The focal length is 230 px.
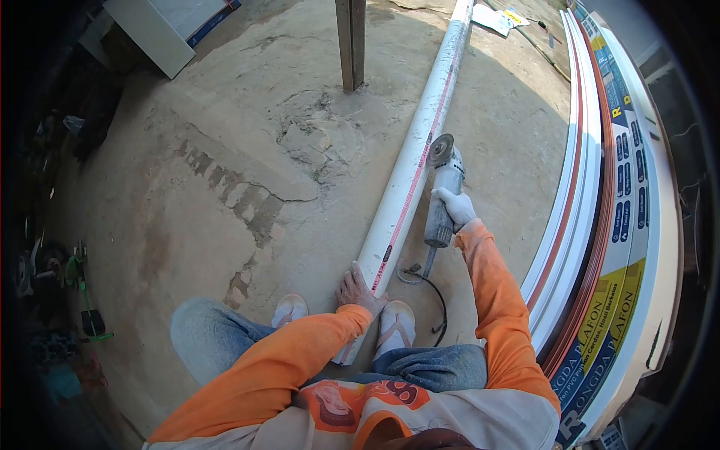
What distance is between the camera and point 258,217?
627 mm

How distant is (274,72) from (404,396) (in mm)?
989

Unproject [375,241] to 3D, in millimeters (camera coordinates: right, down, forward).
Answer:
(28, 23, 520)

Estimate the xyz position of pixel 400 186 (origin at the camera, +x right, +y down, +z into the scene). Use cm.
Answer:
(8.6, -10.5, 52.8)

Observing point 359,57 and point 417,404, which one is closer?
point 417,404

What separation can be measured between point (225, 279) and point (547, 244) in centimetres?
104.2

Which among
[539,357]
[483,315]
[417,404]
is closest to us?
[417,404]

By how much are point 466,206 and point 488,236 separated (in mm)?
75

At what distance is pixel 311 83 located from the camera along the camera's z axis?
25.89 inches

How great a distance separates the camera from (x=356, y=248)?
60.4 centimetres

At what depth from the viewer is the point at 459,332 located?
0.57 m

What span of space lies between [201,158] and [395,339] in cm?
86.6

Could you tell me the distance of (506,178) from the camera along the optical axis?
0.62 m

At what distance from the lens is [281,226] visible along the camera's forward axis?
0.62m

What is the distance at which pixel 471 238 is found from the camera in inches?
15.76

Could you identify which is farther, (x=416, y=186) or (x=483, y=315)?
(x=416, y=186)

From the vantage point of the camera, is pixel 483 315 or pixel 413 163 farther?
pixel 413 163

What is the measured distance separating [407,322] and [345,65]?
72.5 centimetres

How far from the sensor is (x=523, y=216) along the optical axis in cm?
60.6

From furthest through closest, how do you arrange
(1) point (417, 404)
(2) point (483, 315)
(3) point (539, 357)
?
(3) point (539, 357) > (2) point (483, 315) > (1) point (417, 404)

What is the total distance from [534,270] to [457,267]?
0.29 metres

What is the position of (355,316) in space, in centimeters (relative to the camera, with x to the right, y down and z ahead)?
(-1.5, 16.9, 43.6)

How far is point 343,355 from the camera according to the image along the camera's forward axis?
1.613 ft
